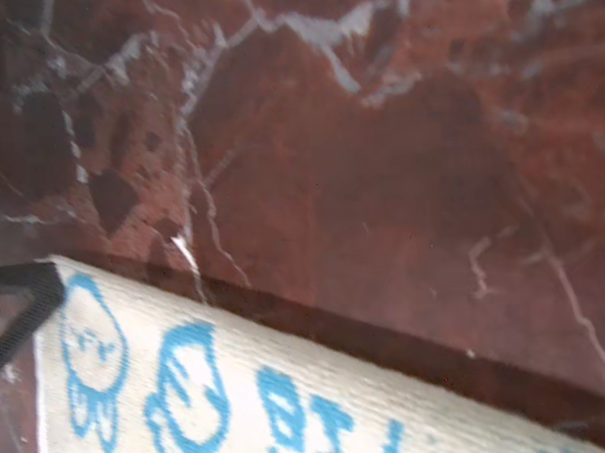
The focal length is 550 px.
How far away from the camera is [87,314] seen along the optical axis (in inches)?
8.31

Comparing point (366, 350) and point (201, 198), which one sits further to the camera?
point (201, 198)

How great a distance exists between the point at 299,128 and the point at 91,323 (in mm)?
115

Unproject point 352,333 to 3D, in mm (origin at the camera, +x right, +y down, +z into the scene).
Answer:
(13, 27, 144)

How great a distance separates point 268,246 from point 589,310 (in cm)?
8.5

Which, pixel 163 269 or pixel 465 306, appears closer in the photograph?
pixel 465 306

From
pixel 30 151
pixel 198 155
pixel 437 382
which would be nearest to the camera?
pixel 437 382

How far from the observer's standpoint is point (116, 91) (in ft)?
0.661

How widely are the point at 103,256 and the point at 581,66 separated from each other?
0.170 metres

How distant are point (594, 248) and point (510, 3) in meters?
0.049

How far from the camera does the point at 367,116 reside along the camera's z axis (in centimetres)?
14.0

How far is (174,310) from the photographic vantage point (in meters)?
0.180

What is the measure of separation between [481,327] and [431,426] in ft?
0.079

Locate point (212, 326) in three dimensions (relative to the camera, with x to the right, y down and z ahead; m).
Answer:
(-0.028, 0.030, 0.168)

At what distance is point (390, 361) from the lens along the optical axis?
5.42 inches

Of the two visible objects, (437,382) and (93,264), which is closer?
(437,382)

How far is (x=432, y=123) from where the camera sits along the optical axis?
0.129 meters

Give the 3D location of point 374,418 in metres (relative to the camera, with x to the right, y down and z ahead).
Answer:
(0.017, 0.044, 0.130)

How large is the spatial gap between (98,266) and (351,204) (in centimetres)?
11.9

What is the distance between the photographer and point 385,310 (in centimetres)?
13.8

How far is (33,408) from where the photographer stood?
25.9cm

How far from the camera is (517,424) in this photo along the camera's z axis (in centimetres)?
11.4

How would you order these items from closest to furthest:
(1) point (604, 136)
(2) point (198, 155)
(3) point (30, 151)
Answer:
(1) point (604, 136) → (2) point (198, 155) → (3) point (30, 151)
